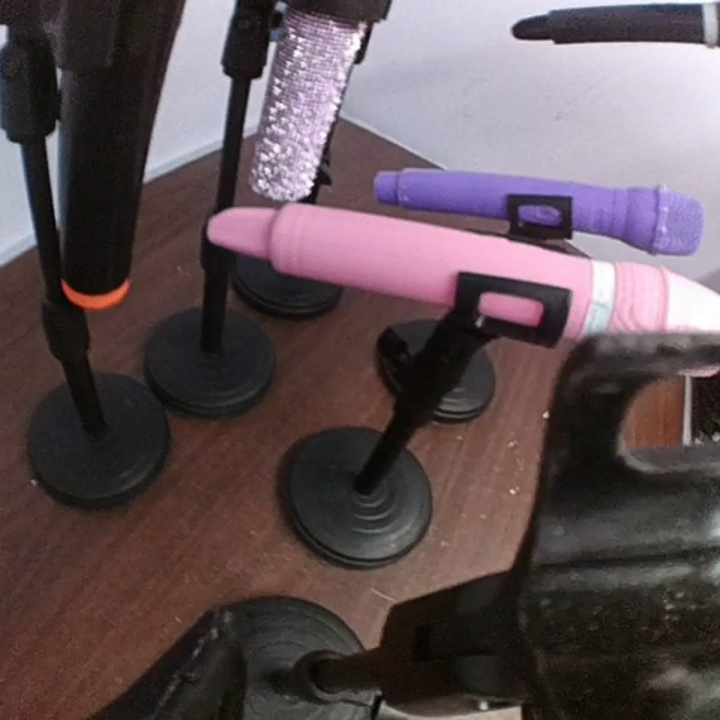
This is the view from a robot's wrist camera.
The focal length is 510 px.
Operator: So how far away from us is the black stand near x=98, y=443 in this picture?
A) 57 centimeters
B) 31 centimeters
Robot: B) 31 centimeters
Operator: find the forward offset of the pink microphone near x=404, y=258 from the fingertips along the approach axis
A) 13 centimeters
B) 21 centimeters
Robot: A) 13 centimeters
Operator: Approach-axis distance from fingertips to the black microphone near x=111, y=96, please.
A) 8 centimeters
B) 4 centimeters
Robot: A) 8 centimeters
Operator: Please report the up or down distance, in the wrist camera image, between the gripper's pointing line and the pink microphone near x=404, y=258.
A) up: 5 centimeters
B) down: 5 centimeters
Robot: A) up: 5 centimeters
Operator: How far does the black stand near x=98, y=443 sit to either side of the jaws?
A) right: 20 centimeters
B) left: 20 centimeters
Robot: B) left: 20 centimeters
Operator: I need to line up with the black microphone near x=111, y=96. How far sideways?
A) left: 8 centimeters
B) right: 8 centimeters
Robot: A) left: 8 centimeters
